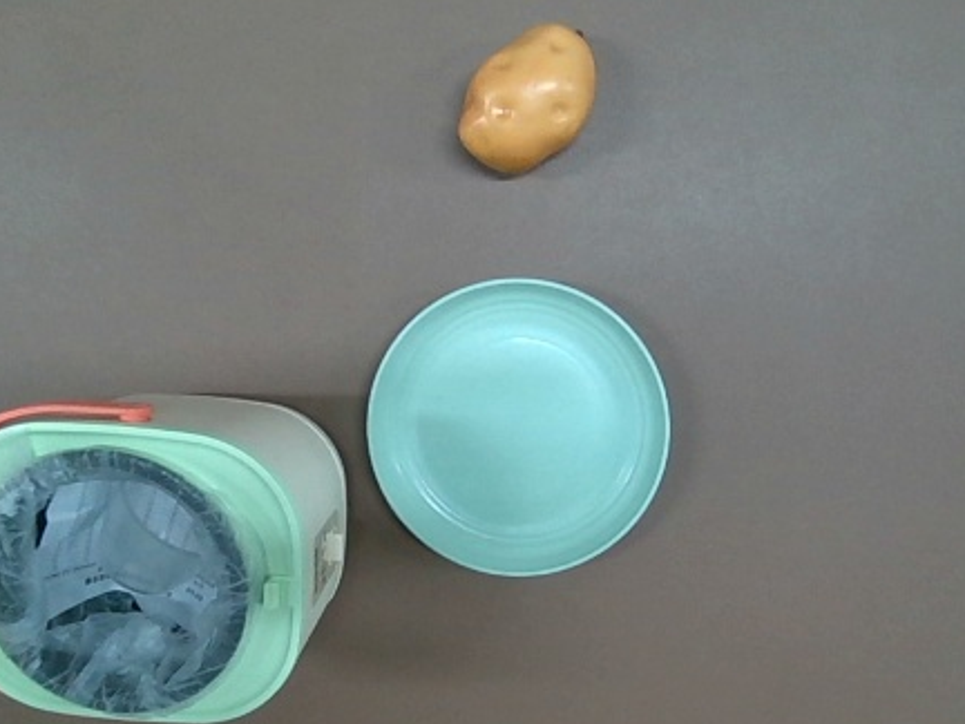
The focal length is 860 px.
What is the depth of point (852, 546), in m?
0.610
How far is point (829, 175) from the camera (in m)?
0.556
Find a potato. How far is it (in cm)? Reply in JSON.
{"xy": [530, 94], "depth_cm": 49.6}
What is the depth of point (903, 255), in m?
0.567
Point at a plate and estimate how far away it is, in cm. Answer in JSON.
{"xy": [519, 423], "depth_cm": 59.0}
